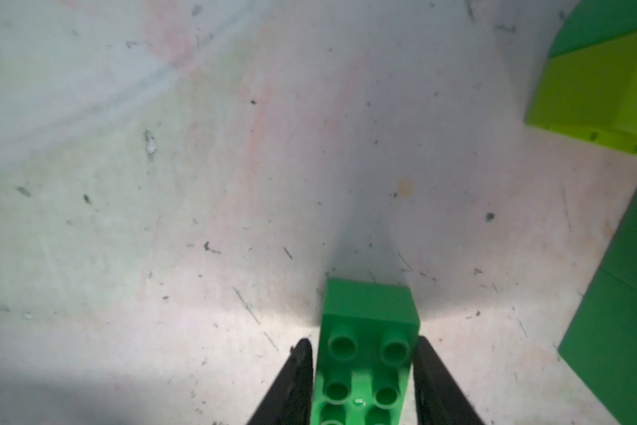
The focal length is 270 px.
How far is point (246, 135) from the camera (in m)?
0.091
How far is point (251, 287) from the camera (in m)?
0.105
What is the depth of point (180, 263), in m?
0.103
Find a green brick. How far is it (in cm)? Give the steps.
Position in the image: (369, 317)
Endpoints: (318, 351), (411, 361)
Apparent size = sqrt((411 - 318)^2 + (361 - 351)^2) = 94 px
Actual size: about 2.9 cm
Distance from the camera = focal length * actual size / apparent size = 270 * 2.9 / 94 = 8.3 cm
